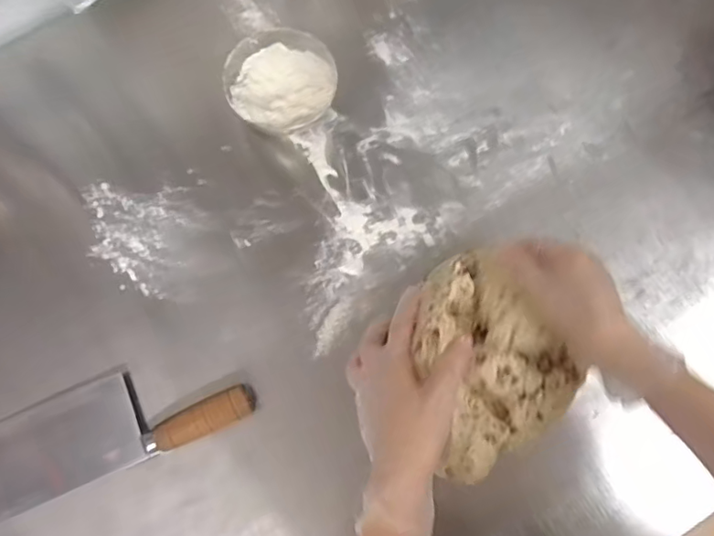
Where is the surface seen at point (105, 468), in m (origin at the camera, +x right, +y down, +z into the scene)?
(-0.235, 0.187, 0.530)

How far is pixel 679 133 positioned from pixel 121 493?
0.679 meters

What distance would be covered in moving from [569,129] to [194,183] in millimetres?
406

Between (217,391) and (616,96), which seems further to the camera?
(616,96)

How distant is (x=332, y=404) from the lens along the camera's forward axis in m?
0.551

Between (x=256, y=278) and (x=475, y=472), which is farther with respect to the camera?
(x=256, y=278)

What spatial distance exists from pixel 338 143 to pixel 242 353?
242 mm

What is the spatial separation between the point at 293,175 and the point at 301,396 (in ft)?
0.851

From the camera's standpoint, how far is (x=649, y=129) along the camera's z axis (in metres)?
0.620

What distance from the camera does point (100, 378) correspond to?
0.553 m

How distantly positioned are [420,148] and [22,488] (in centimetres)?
50.5

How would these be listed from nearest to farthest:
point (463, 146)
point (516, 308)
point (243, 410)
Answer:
point (516, 308)
point (243, 410)
point (463, 146)

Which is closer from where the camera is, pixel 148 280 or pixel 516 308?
pixel 516 308

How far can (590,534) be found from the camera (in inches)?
20.69

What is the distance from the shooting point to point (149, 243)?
1.901 ft

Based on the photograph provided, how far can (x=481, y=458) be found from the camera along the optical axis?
466 mm

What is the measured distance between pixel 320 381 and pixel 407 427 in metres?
0.155

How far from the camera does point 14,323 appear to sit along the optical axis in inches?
22.11

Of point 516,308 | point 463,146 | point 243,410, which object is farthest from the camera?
point 463,146

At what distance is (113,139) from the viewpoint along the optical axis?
0.772 m

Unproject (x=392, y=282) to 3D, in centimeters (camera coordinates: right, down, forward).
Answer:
(3.6, 1.4, 57.2)

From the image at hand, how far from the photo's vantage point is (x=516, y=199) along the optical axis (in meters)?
0.597

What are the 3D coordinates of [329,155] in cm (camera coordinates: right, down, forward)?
(-2.9, -11.9, 60.3)
